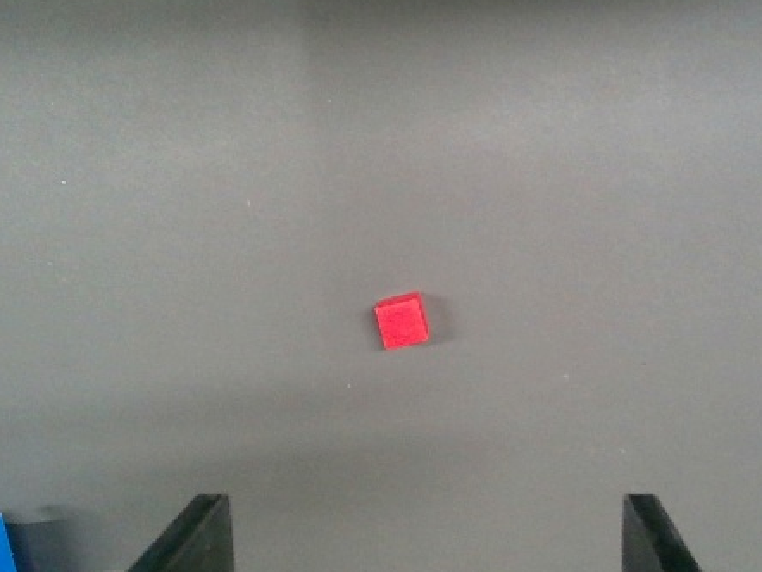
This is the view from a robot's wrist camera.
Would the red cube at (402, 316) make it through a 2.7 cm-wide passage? No
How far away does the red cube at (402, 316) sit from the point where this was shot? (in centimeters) Around 55 cm
